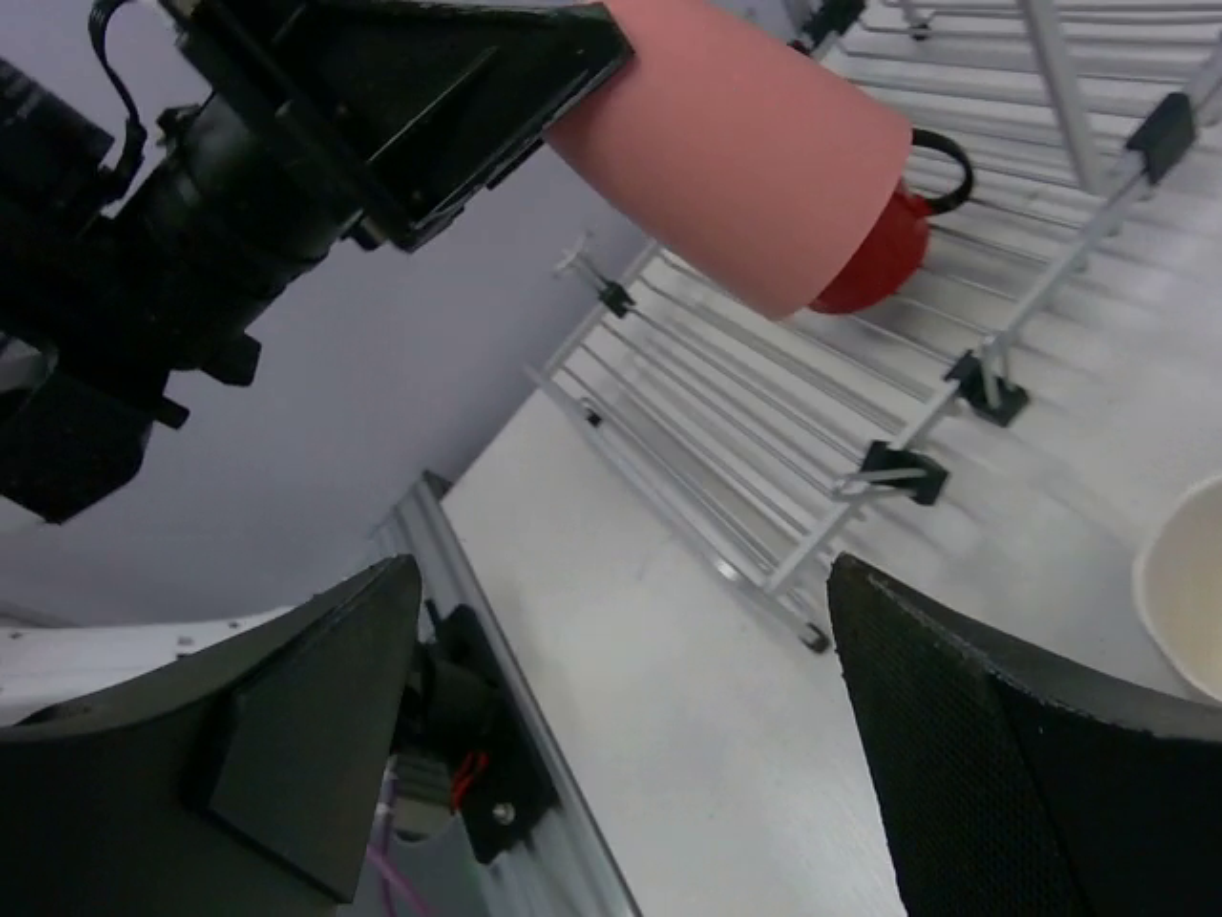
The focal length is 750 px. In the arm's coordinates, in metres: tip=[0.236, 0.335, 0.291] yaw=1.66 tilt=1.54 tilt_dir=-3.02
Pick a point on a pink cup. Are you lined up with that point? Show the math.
Pink cup: at (734, 163)
Where the gripper would land if lowered straight down: (1014, 819)
Gap right in the picture ≈ 0.029 m (measured in the arm's xy plane; from this camera angle, the point appears left of the landing spot)
Gap up in the picture ≈ 0.140 m
Picture right, in the arm's axes = (cos(yaw), sin(yaw)) = (cos(1.66), sin(1.66)) = (-0.089, 0.996)
Picture up, in the arm's axes = (-sin(yaw), cos(yaw)) = (-0.996, -0.089)
Move = gap right * picture right + gap up * picture up = 0.029 * (-0.089, 0.996) + 0.140 * (-0.996, -0.089) = (-0.142, 0.016) m
New position = tip + move = (0.236, 0.335) + (-0.142, 0.016) = (0.094, 0.351) m
Length of the move = sqrt((-0.142)^2 + 0.016^2) = 0.143 m
Lined up (within 0.02 m)? 0.143 >= 0.02, so no
